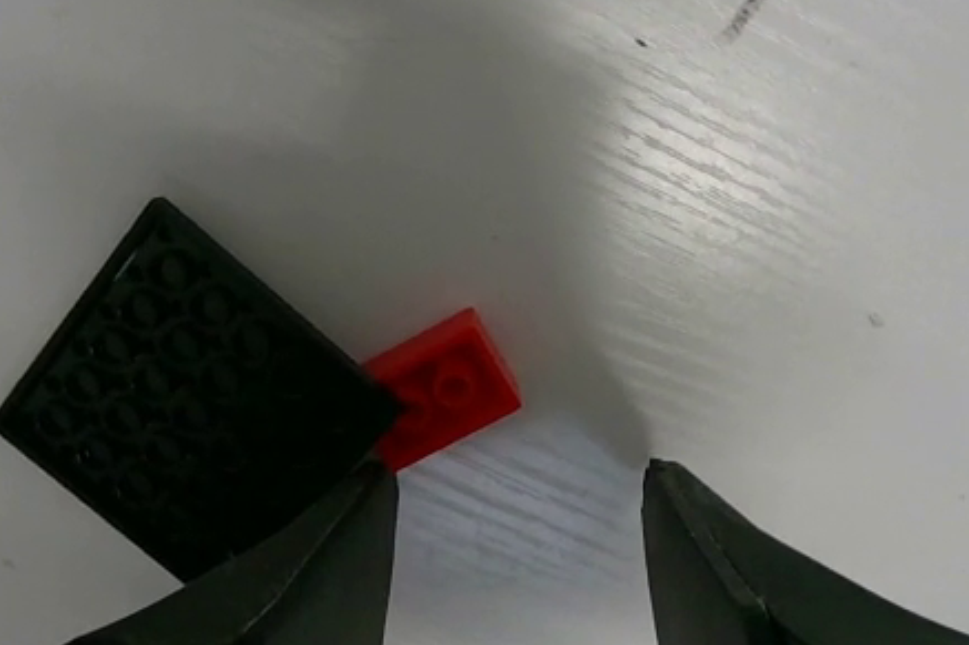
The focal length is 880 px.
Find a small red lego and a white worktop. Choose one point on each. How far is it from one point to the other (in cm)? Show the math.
Small red lego: at (446, 384), depth ≈ 13.8 cm
White worktop: at (872, 78), depth ≈ 13.3 cm
Offset across the image ≈ 8.1 cm
Depth offset = 13.8 − 13.3 = 0.5 cm
Distance = √(offset across the image² + depth offset²) = √(8.1² + 0.5²) = 8.1 cm
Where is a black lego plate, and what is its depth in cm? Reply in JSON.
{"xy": [189, 384], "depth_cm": 13.2}
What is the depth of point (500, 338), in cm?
14.3
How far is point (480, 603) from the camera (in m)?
0.163
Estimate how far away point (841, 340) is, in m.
0.150
